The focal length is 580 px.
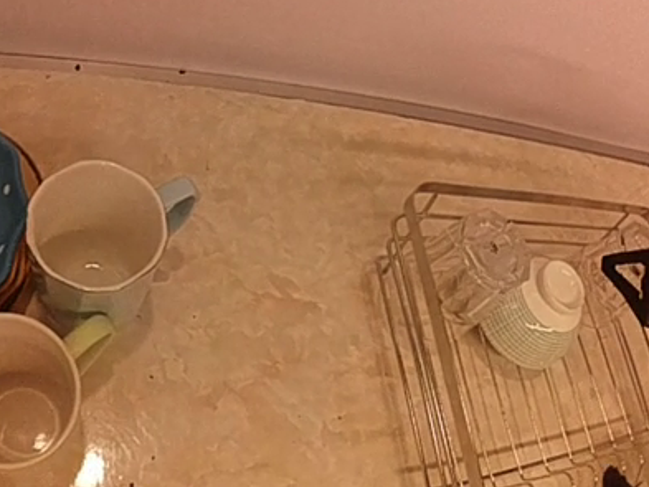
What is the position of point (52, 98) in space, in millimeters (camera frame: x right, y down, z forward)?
(-239, -124, 462)

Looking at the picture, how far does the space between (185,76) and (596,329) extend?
0.50 m

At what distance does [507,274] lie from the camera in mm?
408

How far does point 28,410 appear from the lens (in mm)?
343

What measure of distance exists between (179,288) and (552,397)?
0.35m

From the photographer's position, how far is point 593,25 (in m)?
0.57

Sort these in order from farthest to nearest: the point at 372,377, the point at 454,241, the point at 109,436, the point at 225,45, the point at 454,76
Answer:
the point at 454,76 → the point at 225,45 → the point at 372,377 → the point at 454,241 → the point at 109,436

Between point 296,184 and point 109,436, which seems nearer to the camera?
point 109,436

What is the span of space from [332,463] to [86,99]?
0.36 meters

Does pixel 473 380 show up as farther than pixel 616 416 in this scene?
No

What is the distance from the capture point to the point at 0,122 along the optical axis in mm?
432

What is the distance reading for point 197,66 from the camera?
1.836 feet

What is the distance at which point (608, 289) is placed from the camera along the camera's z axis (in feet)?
2.02

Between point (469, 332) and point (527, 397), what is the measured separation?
8.2 centimetres

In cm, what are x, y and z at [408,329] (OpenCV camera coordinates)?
(7.1, 7.3, 48.7)

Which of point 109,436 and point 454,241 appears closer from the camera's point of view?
point 109,436

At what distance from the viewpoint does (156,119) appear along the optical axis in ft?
1.62

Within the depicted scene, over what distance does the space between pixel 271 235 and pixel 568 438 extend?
33.1cm

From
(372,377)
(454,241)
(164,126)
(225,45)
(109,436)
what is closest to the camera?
(109,436)

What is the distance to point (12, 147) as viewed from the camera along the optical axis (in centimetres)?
36.0

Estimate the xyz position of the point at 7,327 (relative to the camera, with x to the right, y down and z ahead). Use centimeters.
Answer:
(-17.2, 4.6, 28.3)

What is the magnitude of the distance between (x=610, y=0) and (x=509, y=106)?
19.3 centimetres

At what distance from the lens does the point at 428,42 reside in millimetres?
576
